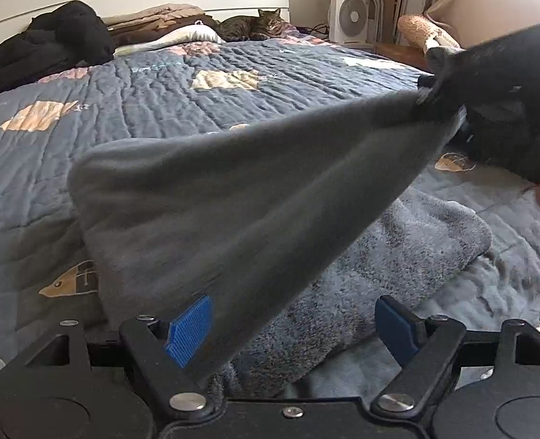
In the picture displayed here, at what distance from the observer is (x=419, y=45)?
139.3 cm

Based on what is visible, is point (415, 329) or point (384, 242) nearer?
point (415, 329)

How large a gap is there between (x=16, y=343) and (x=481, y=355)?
343 mm

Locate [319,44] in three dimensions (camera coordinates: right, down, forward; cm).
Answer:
(21.2, -78.2, 144.7)

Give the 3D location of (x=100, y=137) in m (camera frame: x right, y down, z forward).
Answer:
(-0.322, -0.152, 0.607)

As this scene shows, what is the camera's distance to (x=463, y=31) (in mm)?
1415

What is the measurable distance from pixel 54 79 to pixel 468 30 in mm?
1847

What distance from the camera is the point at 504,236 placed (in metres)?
0.377

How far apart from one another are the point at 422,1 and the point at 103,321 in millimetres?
2026

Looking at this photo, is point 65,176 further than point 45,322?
Yes

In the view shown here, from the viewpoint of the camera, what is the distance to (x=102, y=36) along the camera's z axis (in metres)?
1.166

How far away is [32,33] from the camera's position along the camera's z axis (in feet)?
3.570

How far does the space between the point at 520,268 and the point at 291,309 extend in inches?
11.36

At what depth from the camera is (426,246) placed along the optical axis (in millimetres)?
313

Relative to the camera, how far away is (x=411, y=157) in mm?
192

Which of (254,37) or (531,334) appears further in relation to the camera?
(254,37)

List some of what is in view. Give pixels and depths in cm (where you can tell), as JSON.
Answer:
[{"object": "grey fleece garment", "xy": [236, 205]}, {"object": "bed", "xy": [102, 128], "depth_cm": 64.4}]

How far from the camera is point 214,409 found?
6.2cm
